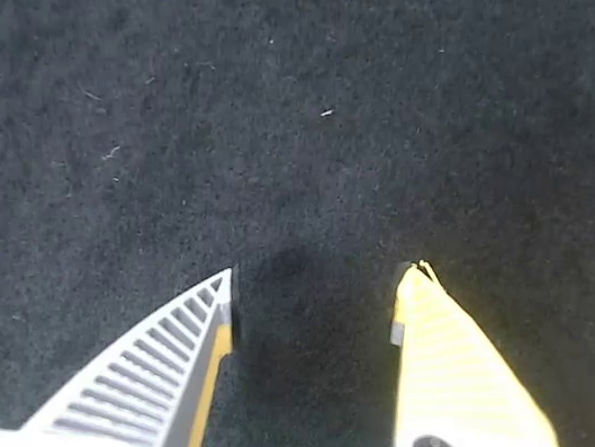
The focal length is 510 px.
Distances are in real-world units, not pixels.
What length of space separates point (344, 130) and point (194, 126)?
0.144ft

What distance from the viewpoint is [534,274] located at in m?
0.155

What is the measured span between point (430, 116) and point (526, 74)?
3.3 centimetres

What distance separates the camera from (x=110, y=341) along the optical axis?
0.456 ft

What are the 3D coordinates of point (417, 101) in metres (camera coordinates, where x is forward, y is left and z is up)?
(0.154, -0.035, 0.036)

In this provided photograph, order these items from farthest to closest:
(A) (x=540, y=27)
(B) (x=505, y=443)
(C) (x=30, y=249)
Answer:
(A) (x=540, y=27) > (C) (x=30, y=249) > (B) (x=505, y=443)

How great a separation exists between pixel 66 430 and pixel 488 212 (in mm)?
124

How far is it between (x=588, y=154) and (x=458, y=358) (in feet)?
0.306

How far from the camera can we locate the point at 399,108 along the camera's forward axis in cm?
15.3

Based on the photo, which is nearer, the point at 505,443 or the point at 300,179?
the point at 505,443

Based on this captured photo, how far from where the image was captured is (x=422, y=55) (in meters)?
0.155

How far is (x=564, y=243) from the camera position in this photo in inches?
6.15

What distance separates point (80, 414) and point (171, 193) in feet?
0.242

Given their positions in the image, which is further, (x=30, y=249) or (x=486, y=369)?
(x=30, y=249)

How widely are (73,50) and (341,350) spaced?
115mm

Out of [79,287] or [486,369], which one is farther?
[79,287]

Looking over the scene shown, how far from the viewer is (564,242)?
0.156 meters

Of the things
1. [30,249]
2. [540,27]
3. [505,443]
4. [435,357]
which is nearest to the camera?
[505,443]

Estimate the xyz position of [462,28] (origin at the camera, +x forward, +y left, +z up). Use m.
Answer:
(0.157, -0.050, 0.059)

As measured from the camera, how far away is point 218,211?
0.145m

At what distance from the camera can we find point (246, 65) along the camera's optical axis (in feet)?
0.485

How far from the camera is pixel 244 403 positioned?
14.3cm

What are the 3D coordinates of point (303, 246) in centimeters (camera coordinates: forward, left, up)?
(14.7, -0.2, -0.6)
